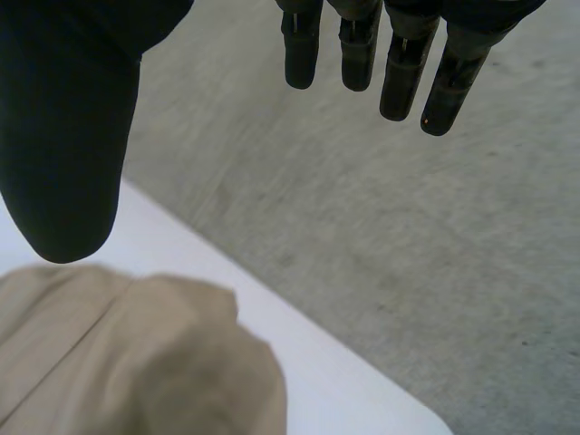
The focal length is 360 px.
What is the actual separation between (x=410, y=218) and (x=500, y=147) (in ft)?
0.619

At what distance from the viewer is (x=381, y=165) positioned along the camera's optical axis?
0.648 m

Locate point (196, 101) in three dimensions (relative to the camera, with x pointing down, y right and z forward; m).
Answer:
(-0.231, -0.184, 0.726)

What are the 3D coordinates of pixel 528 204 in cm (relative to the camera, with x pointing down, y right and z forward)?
(-1.7, 40.5, 59.2)

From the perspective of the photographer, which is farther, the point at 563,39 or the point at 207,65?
the point at 207,65

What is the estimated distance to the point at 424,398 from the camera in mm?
682

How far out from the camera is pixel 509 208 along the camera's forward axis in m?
0.600

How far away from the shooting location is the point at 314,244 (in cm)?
69.9

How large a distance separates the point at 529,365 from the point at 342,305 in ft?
1.116

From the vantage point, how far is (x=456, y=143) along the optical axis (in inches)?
24.05

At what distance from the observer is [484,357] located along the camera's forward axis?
64.2 centimetres

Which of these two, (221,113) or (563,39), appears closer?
(563,39)

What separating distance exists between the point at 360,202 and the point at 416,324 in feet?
0.831

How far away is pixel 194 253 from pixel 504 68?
2.074 feet

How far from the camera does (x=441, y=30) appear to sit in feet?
1.954

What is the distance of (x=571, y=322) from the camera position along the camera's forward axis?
595 mm

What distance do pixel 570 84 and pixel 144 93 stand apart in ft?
2.549

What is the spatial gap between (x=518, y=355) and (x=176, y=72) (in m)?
0.843

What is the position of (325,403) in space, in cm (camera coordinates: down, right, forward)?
(30.7, 6.3, 57.6)

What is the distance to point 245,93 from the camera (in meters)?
0.698
